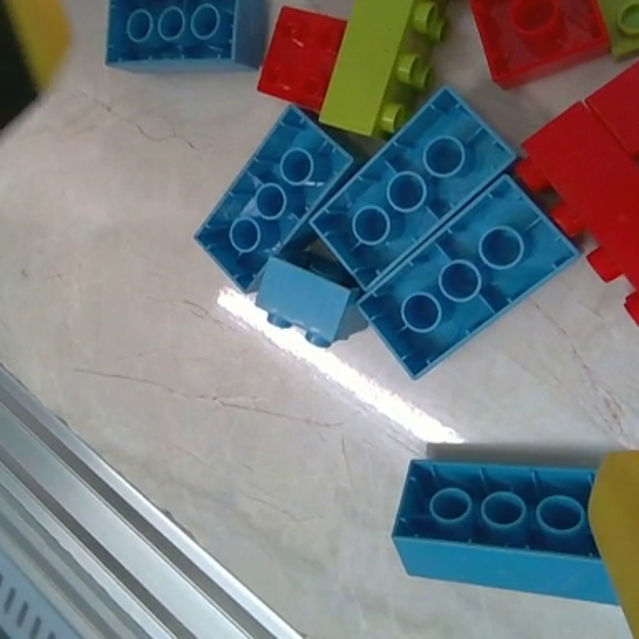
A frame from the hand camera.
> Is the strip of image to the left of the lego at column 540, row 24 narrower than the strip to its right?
no
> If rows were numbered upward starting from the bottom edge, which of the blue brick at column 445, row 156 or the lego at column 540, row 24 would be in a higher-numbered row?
the lego
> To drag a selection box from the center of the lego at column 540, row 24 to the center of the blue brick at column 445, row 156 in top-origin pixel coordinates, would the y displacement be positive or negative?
positive
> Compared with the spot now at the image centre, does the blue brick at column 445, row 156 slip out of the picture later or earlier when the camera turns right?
later
